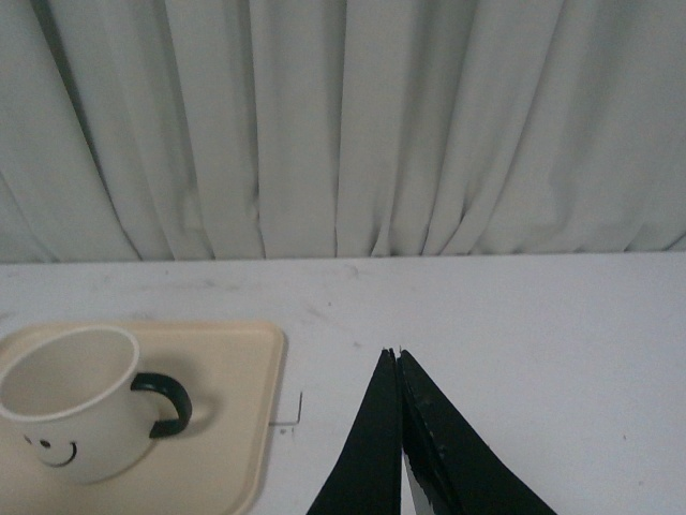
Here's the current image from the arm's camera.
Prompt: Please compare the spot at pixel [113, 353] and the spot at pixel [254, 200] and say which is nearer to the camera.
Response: The spot at pixel [113, 353]

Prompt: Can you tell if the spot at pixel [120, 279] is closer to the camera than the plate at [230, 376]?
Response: No

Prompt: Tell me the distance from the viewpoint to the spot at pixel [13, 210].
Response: 527 mm

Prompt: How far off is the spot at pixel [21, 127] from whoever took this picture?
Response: 458 mm

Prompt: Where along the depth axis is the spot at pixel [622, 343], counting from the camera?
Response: 460 mm

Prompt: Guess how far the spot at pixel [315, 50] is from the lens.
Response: 429 mm

